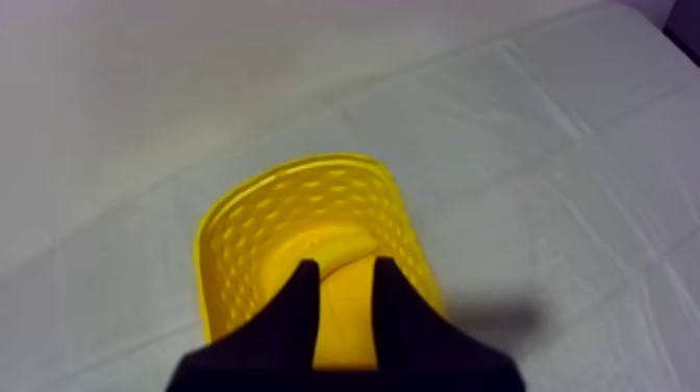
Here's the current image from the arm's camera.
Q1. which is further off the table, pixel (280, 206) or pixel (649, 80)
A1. pixel (280, 206)

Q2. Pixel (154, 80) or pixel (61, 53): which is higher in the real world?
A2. pixel (61, 53)

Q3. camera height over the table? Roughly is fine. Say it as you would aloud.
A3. three hundred ninety millimetres

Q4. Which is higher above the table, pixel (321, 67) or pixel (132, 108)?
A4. pixel (132, 108)

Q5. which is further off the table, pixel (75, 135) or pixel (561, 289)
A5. pixel (75, 135)

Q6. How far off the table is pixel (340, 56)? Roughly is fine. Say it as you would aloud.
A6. fifty-eight millimetres

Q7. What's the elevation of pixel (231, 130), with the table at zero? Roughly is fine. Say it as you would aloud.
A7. twenty-three millimetres

